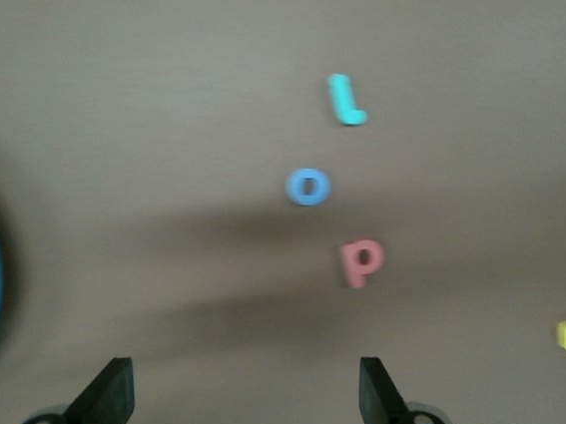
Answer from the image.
Give the range difference of the spot at pixel [555, 215] relative to the spot at pixel [163, 113]. In centimetres, please.
Answer:
4.0
Is the spot at pixel [546, 319] nearer to the camera than the spot at pixel [82, 264], or the other way round?
Answer:
spot at pixel [82, 264]
Guess how far the spot at pixel [300, 362] is from the lens. In centimetres, please.
Answer:
27.6
Depth of the spot at pixel [199, 334] from the viewer? In centimetres, please.
Answer:
26.5
How far is the spot at pixel [340, 246] from where the picture was taken? In centimetres, please.
Answer:
26.7
